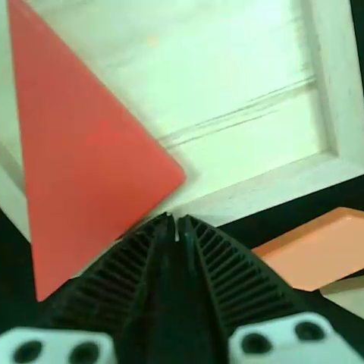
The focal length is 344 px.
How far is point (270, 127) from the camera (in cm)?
11.4
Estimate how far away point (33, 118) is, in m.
0.105
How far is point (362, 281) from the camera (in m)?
0.142
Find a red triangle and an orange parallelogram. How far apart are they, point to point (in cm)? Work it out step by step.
Red triangle: at (79, 158), depth ≈ 11.1 cm
Orange parallelogram: at (337, 241), depth ≈ 12.6 cm
Offset across the image ≈ 9.4 cm
Depth offset = 12.6 - 11.1 = 1.5 cm
Straight-line distance = sqrt(offset across the image^2 + depth offset^2) = sqrt(9.4^2 + 1.5^2) = 9.5 cm
